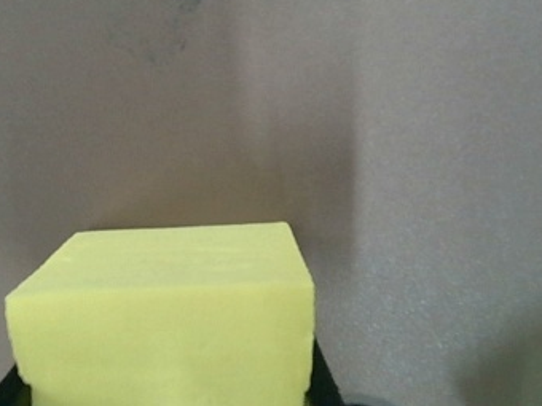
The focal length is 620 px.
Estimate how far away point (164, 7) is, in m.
0.172
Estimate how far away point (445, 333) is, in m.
0.178
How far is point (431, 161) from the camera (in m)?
0.171
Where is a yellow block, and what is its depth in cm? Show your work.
Pixel: (163, 341)
Opposite edges: (21, 373), (308, 373)
Size in the image = 308 − 21 = 287 px
Real size ≈ 5.9 cm
Depth = focal length × real size ÷ size in the image = 620 × 5.9 ÷ 287 = 12.7 cm
